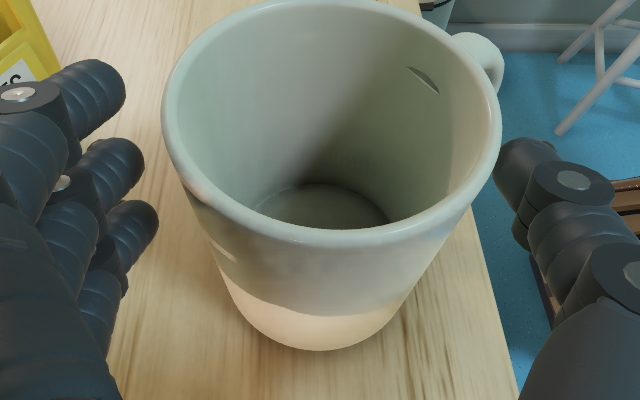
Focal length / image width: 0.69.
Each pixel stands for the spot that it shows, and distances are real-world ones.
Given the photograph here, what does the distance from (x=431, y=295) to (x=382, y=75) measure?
91mm

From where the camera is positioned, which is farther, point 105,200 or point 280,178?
point 280,178

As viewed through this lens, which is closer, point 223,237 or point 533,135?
point 223,237

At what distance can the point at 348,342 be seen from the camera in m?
0.16

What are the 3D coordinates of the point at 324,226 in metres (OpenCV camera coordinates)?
(0.002, 0.011, 0.187)

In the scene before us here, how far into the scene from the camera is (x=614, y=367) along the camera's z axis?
0.07 metres

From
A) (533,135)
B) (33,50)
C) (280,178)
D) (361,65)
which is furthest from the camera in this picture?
(533,135)

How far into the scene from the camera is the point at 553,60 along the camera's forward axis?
1393 millimetres

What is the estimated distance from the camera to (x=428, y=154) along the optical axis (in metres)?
0.14

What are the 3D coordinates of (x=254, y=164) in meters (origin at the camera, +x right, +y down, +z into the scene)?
(-0.025, -0.013, 0.169)

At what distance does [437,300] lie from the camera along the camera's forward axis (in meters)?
0.18

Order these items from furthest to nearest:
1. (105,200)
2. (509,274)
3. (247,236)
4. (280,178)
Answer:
(509,274) > (280,178) > (105,200) > (247,236)

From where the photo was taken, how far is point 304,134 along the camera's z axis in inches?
6.70

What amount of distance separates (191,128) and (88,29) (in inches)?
7.51

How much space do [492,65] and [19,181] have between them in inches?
5.00

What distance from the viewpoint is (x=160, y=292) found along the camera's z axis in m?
0.18

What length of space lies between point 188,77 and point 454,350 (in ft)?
0.44

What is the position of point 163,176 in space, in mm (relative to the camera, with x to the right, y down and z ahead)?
(-72, -11, 205)

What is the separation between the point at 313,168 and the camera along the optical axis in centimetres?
18.9

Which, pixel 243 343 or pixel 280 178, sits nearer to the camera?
pixel 243 343

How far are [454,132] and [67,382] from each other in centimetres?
10.8

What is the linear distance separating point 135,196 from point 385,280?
13.6 cm

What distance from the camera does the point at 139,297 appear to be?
17.5cm
